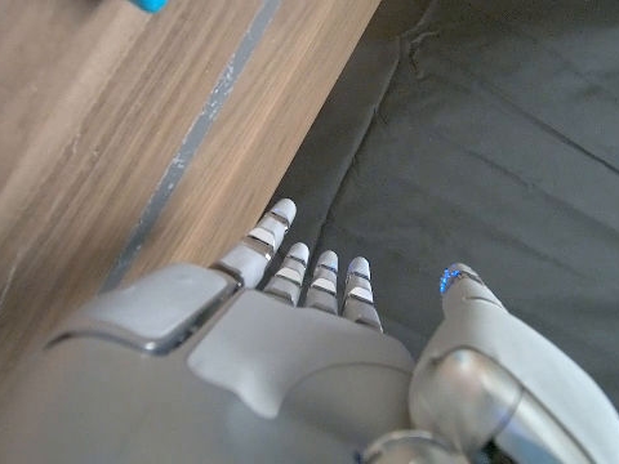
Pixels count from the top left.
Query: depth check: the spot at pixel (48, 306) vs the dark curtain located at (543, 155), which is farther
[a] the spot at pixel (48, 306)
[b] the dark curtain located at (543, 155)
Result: [b] the dark curtain located at (543, 155)
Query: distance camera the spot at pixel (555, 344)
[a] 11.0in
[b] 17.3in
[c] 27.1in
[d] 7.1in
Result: [b] 17.3in
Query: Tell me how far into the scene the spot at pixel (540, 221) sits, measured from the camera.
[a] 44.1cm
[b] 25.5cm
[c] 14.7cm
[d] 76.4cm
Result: [a] 44.1cm
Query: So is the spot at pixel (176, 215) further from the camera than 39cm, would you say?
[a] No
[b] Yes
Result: [a] No
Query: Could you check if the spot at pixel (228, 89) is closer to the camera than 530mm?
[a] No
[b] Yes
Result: [b] Yes
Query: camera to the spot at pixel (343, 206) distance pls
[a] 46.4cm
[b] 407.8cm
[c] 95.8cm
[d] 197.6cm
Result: [a] 46.4cm
